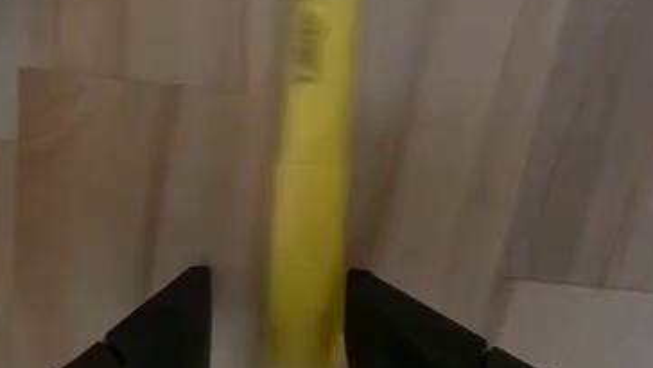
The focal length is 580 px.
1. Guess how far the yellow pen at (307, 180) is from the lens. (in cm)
~10 cm
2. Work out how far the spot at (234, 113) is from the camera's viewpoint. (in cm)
~10 cm
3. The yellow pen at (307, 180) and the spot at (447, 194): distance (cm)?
~3 cm
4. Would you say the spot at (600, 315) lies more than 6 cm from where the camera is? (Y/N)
Y
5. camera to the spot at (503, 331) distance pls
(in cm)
~12 cm
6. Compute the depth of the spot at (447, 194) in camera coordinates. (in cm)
~11 cm
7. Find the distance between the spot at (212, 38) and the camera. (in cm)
~9 cm
